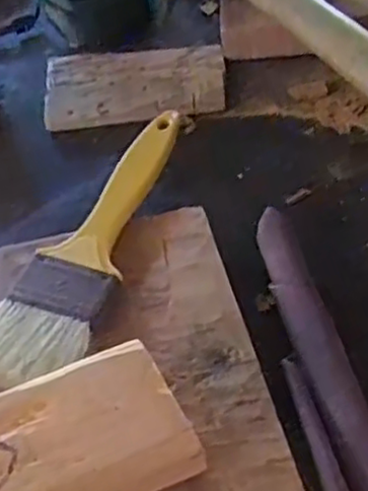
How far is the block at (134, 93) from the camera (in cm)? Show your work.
Edge pixels: (44, 95), (224, 78)
Actual size ~ 11.6 cm
Apparent size = sqrt((224 - 44)**2 + (95 - 78)**2) = 181 px
Focal length ~ 700 px
Depth = focal length * actual size / apparent size = 700 * 11.6 / 181 = 44.9 cm
